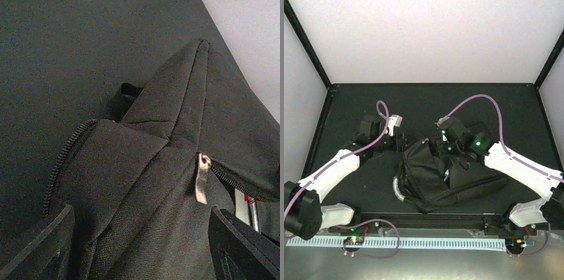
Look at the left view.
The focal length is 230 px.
What's the range from the camera to the student bag near <157, 192> (inches)? Digits only. -> 4.6
Checking: how far is point <192, 16> from my camera right now (inches)? Digits only. -> 23.1
Distance of point <102, 55> from the lens (inches)? Digits only. -> 13.6
how far past point <191, 199> is point <90, 62>, depth-wise
[inches] Digits only. -> 7.7
